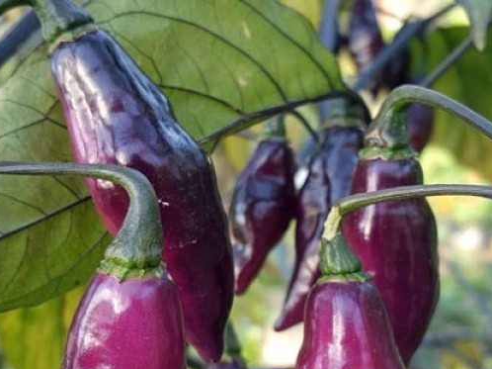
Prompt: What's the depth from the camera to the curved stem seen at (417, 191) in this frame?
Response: 7.5 in

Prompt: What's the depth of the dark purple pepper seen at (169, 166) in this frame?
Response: 7.6 in

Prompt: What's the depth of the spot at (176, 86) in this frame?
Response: 8.8 in

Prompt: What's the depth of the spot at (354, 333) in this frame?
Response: 7.8 in

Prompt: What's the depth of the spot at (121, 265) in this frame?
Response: 7.2 in

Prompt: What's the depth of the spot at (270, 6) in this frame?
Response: 9.2 in

